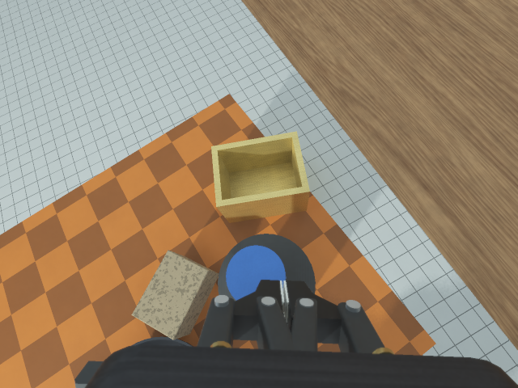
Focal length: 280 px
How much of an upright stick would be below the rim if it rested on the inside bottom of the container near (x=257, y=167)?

6.1 centimetres.

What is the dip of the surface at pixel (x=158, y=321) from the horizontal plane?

0 degrees.

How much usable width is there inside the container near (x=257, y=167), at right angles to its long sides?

6.1 centimetres.

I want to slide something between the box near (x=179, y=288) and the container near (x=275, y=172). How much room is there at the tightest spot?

6.1 centimetres.

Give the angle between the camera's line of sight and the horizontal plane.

69 degrees.

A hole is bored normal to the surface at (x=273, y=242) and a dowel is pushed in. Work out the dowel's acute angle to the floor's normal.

62 degrees.

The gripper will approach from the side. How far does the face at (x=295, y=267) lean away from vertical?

28 degrees.

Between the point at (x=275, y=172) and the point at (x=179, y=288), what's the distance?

18.2 centimetres.

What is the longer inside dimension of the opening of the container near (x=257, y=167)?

8.6 centimetres.

